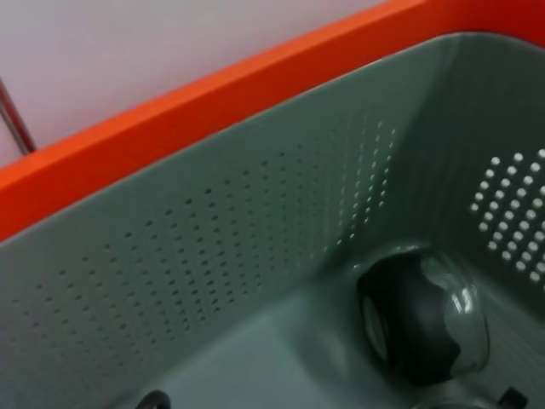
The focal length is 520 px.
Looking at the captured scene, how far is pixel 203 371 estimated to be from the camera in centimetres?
32.3

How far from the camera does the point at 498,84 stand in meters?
0.263

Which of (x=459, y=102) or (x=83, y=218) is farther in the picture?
(x=459, y=102)

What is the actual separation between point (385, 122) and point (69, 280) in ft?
0.569

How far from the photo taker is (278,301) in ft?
1.133

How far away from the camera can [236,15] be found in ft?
0.769

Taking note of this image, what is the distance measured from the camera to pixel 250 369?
0.323 m

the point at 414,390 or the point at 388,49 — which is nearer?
the point at 388,49

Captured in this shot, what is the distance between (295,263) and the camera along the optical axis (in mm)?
328

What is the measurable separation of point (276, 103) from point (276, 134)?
0.017m

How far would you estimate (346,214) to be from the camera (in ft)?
1.046

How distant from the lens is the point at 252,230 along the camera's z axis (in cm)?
27.8

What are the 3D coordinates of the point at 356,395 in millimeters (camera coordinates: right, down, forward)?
(53, 112, 311)

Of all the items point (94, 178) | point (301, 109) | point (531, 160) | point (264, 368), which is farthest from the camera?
point (264, 368)

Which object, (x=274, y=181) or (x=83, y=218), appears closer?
(x=83, y=218)

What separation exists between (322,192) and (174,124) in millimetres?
112

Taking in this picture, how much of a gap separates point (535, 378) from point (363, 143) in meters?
0.180

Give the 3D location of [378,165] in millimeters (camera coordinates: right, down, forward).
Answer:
(64, -25, 300)

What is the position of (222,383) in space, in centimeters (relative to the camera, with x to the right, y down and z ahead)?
(-2.7, 10.7, 31.8)

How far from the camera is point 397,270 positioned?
0.961 feet

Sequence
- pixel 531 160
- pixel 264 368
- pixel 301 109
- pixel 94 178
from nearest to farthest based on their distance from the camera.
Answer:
pixel 94 178 → pixel 301 109 → pixel 531 160 → pixel 264 368

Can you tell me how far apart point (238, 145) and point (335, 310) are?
16.1 centimetres

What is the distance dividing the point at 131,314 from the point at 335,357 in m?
0.132
